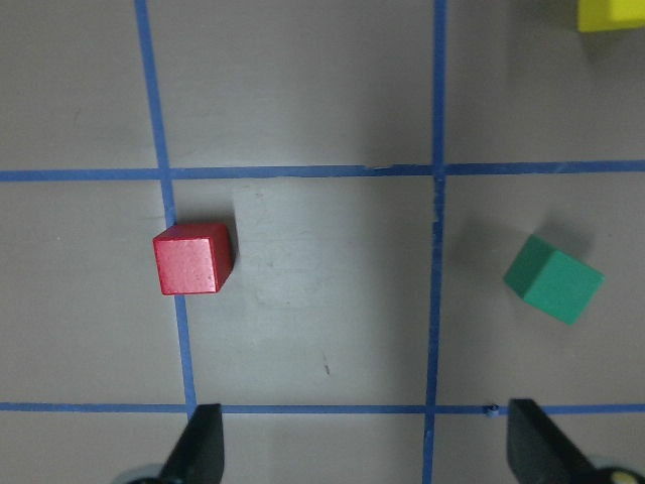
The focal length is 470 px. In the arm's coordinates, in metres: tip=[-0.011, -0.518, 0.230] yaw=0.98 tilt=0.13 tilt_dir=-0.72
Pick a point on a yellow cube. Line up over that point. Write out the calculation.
Yellow cube: pixel (606, 19)
Spot straight below the gripper: (345, 236)
Gap right in the picture ~ 0.187 m
Gap up in the picture ~ 0.166 m
Picture right, in the arm's axes = (cos(yaw), sin(yaw)) = (cos(0.98), sin(0.98)) = (0.557, 0.830)
Picture up, in the arm's axes = (-sin(yaw), cos(yaw)) = (-0.830, 0.557)
Move = gap right * picture right + gap up * picture up = 0.187 * (0.557, 0.830) + 0.166 * (-0.830, 0.557) = (-0.034, 0.248) m
Goal = tip + move = (-0.011, -0.518) + (-0.034, 0.248) = (-0.045, -0.270) m
Length of the move = sqrt((-0.034)**2 + 0.248**2) = 0.250 m
Already lined up (within 0.02 m)? 0.250 >= 0.02, so no
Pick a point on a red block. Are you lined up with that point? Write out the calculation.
Red block: pixel (191, 251)
Spot straight below the gripper: (345, 236)
Gap right in the picture ~ -0.125 m
Gap up in the picture ~ 0.000 m
Picture right, in the arm's axes = (cos(yaw), sin(yaw)) = (cos(0.98), sin(0.98)) = (0.557, 0.830)
Picture up, in the arm's axes = (-sin(yaw), cos(yaw)) = (-0.830, 0.557)
Move = gap right * picture right + gap up * picture up = -0.125 * (0.557, 0.830) + 0.000 * (-0.830, 0.557) = (-0.070, -0.104) m
Goal = tip + move = (-0.011, -0.518) + (-0.070, -0.104) = (-0.081, -0.622) m
Length of the move = sqrt((-0.070)**2 + (-0.104)**2) = 0.125 m
Lined up (within 0.02 m)? 0.125 >= 0.02, so no
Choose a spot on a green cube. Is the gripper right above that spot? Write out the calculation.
Green cube: pixel (551, 281)
Spot straight below the gripper: (345, 236)
Gap right in the picture ~ 0.164 m
Gap up in the picture ~ -0.029 m
Picture right, in the arm's axes = (cos(yaw), sin(yaw)) = (cos(0.98), sin(0.98)) = (0.557, 0.830)
Picture up, in the arm's axes = (-sin(yaw), cos(yaw)) = (-0.830, 0.557)
Move = gap right * picture right + gap up * picture up = 0.164 * (0.557, 0.830) + (-0.029) * (-0.830, 0.557) = (0.115, 0.120) m
Goal = tip + move = (-0.011, -0.518) + (0.115, 0.120) = (0.104, -0.398) m
Length of the move = sqrt(0.115**2 + 0.120**2) = 0.166 m
Lined up (within 0.02 m)? 0.166 >= 0.02, so no
